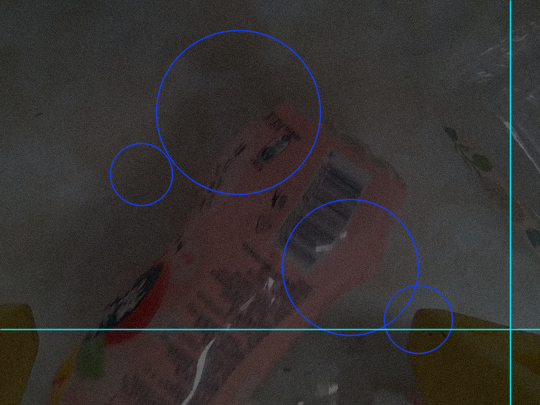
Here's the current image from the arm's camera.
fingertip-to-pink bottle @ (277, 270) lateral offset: 18 mm to the right.
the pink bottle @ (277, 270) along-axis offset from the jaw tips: 36 mm.
